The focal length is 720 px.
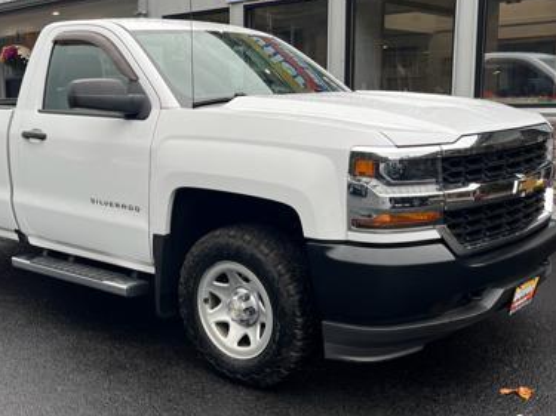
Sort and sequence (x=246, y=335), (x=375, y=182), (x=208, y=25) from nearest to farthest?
(x=375, y=182) < (x=246, y=335) < (x=208, y=25)

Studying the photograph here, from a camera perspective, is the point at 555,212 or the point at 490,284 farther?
the point at 555,212

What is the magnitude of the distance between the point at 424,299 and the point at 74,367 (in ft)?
7.02

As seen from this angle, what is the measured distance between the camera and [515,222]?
13.3 feet

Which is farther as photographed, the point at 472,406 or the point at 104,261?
the point at 104,261

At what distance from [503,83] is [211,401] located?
6.26m

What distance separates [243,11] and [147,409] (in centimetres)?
811

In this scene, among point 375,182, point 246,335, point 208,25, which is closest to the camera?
point 375,182

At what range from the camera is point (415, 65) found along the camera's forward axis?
31.5ft

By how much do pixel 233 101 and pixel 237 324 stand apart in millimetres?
1274

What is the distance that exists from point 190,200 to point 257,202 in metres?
0.40

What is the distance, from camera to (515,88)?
8.64 m

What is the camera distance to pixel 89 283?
443cm

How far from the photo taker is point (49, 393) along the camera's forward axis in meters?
3.89

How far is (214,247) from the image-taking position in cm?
393

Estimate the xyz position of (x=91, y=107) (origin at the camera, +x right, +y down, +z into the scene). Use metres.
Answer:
(-1.06, -0.57, 4.01)

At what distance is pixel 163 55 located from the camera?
4438 millimetres

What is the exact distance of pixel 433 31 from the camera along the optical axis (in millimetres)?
9208

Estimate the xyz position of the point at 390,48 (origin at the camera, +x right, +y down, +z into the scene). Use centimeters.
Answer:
(149, -214, 984)

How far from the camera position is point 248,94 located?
14.5 ft

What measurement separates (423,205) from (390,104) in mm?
864

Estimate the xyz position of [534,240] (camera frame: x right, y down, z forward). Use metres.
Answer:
(1.39, 0.18, 4.09)

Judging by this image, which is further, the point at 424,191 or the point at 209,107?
the point at 209,107
